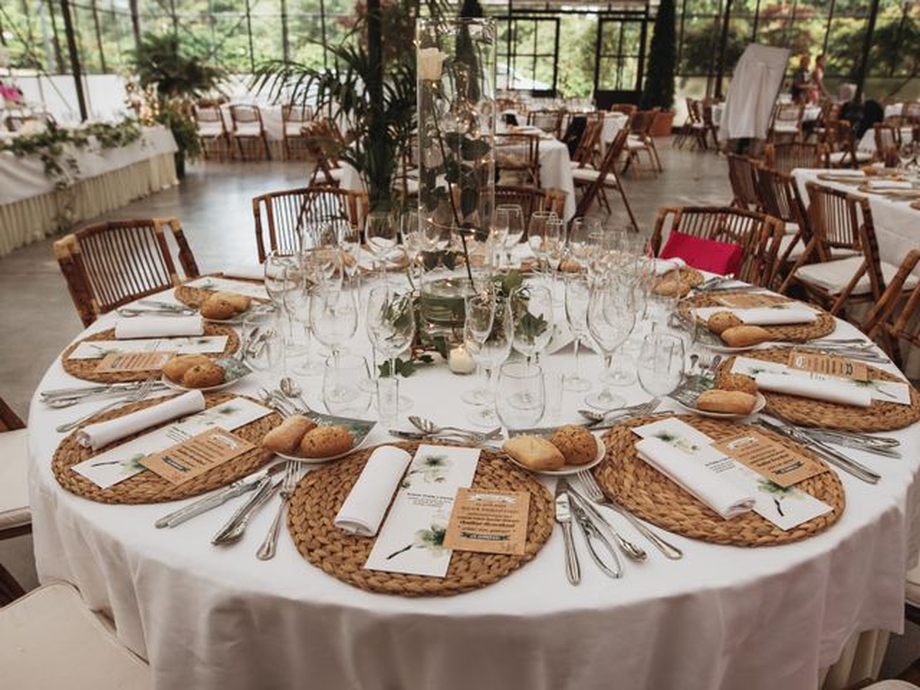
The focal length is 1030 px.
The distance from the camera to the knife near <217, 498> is 143 cm.
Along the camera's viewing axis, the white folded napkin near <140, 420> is 159 cm out.
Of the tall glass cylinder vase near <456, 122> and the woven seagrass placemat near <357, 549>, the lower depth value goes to the woven seagrass placemat.
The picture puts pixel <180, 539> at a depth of 136 cm.
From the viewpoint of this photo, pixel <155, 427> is 162 cm away.
